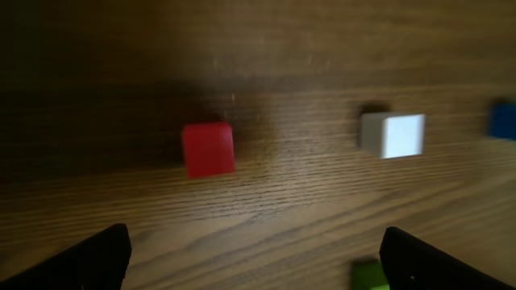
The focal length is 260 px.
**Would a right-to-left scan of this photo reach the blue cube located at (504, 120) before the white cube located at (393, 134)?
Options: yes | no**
yes

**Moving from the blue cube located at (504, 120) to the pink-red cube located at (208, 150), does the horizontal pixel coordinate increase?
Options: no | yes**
no

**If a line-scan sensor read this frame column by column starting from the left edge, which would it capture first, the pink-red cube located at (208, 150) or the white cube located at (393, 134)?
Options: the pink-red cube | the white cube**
the pink-red cube

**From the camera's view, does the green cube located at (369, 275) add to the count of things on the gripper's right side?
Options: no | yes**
yes

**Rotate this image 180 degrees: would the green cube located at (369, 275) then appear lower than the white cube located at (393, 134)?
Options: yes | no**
no

